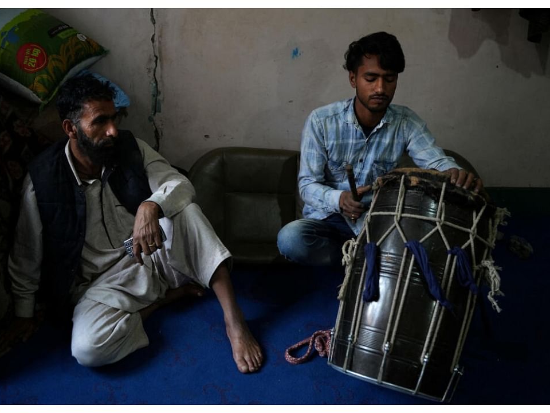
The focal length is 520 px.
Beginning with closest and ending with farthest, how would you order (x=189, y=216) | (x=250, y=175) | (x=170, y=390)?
(x=170, y=390), (x=189, y=216), (x=250, y=175)

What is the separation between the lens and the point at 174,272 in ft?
6.96

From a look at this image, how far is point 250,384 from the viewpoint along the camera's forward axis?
69.6 inches

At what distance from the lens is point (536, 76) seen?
302cm

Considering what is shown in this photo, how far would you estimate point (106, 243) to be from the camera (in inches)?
81.4

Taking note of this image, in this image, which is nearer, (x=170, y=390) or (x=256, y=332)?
(x=170, y=390)

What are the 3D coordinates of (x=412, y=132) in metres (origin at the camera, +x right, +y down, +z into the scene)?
(0.57, -0.31, 2.19)

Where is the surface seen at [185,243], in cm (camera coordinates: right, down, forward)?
(-36, 15, 207)

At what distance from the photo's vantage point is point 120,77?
2690mm

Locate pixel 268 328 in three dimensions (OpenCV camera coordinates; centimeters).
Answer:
(-3, 49, 207)

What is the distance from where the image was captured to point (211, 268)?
6.56ft

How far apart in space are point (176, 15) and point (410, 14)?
1.23 meters

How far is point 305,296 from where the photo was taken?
91.3 inches

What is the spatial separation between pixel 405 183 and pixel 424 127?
65 cm

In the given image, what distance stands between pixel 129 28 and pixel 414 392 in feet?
7.05

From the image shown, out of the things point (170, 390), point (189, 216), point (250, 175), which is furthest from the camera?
point (250, 175)

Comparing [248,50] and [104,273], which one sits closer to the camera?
[104,273]

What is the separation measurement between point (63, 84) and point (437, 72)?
6.39ft

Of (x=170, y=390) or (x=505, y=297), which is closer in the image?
(x=170, y=390)

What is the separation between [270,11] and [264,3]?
6cm

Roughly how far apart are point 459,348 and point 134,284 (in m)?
1.21

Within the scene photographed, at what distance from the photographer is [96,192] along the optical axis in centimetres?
202

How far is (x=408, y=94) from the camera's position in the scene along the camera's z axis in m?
2.93
